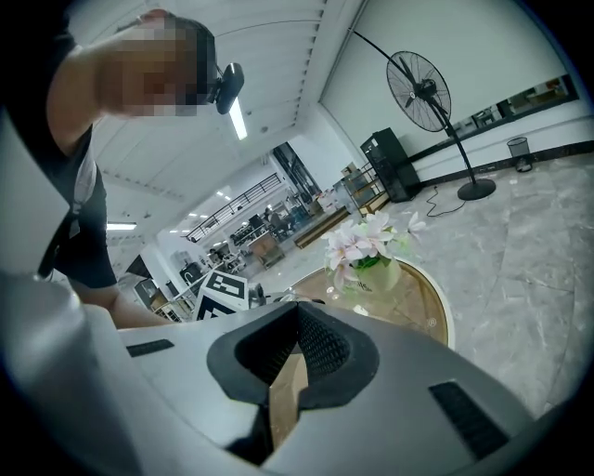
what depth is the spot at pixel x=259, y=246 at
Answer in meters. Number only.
3.47
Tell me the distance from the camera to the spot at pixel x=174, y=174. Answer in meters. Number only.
2.35
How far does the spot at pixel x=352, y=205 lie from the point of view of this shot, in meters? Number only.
3.02
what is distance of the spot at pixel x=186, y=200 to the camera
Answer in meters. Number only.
3.21
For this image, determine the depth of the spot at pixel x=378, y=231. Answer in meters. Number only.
0.25
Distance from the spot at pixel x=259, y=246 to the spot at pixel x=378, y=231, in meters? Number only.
3.42
